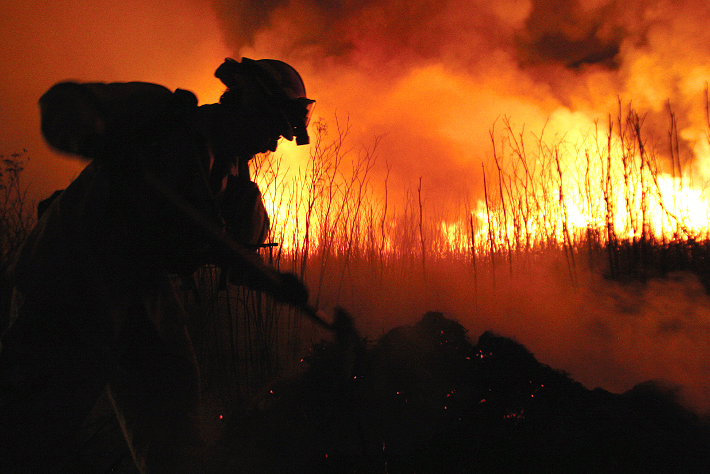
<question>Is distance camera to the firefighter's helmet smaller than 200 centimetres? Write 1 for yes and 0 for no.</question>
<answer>1</answer>
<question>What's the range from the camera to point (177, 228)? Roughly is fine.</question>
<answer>Roughly 97 centimetres.</answer>
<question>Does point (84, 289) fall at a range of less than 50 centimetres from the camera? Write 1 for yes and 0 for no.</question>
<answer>0</answer>
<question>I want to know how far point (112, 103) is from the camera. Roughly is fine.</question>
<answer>Roughly 84 centimetres.</answer>
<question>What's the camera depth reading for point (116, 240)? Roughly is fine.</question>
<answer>Roughly 91 centimetres.</answer>
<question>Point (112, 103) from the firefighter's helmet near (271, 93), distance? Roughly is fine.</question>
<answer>Roughly 41 centimetres.</answer>
